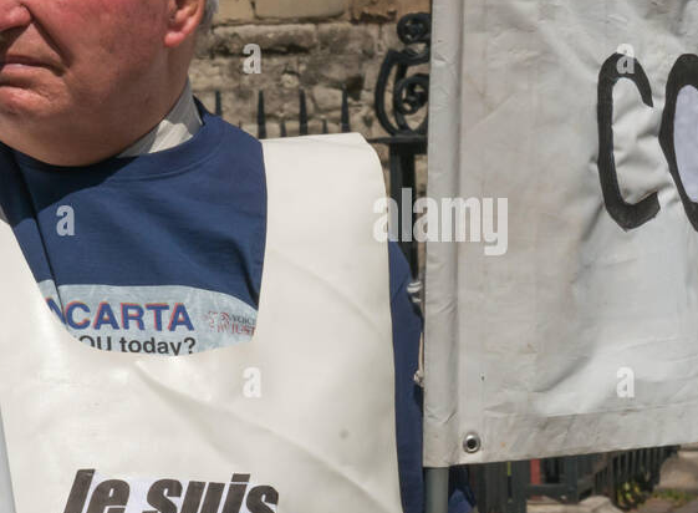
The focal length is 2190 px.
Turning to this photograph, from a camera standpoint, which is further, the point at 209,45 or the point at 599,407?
the point at 209,45

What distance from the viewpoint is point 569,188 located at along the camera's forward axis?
8.15ft

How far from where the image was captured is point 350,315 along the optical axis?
100 inches

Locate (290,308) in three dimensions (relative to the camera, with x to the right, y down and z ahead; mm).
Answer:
(-67, 59, 2518)

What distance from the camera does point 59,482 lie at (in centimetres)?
239

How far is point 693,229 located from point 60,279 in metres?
0.76

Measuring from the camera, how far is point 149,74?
2.56 meters

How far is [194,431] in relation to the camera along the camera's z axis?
7.91 feet

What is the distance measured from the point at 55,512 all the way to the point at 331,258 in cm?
44

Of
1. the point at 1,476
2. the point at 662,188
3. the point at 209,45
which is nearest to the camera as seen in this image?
the point at 1,476

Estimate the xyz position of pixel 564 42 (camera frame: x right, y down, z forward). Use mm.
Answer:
(244, -242, 2473)

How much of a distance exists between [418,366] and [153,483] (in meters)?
0.42

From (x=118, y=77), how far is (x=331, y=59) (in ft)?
36.9

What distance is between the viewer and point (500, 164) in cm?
242

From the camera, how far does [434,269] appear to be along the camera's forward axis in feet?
7.79

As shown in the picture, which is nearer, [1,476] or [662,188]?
[1,476]

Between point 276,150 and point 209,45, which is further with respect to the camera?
point 209,45

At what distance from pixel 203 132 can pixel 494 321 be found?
473 millimetres

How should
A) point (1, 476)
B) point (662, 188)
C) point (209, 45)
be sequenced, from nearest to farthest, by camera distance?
point (1, 476) → point (662, 188) → point (209, 45)

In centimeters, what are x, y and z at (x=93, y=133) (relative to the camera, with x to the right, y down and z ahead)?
(-30, -14, 255)

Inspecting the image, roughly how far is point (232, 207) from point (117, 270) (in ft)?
0.53

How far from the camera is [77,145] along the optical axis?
2.56 metres

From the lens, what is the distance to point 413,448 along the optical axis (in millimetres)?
2616
